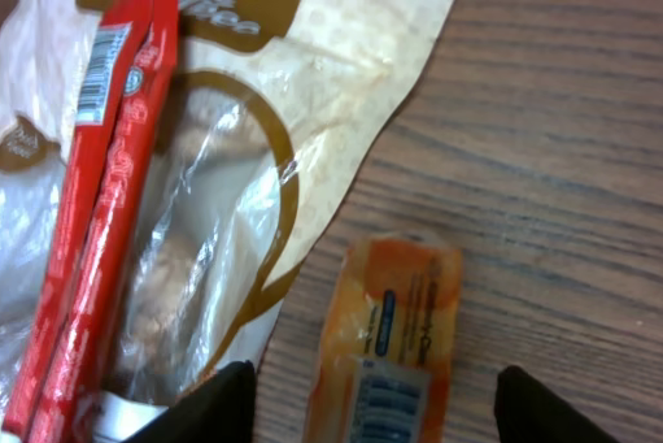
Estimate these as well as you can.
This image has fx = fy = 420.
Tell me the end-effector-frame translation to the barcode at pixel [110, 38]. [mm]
I'd say 78 mm left, 72 mm up and 61 mm forward.
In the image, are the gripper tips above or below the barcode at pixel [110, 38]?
In the image, the gripper tips are below the barcode at pixel [110, 38].
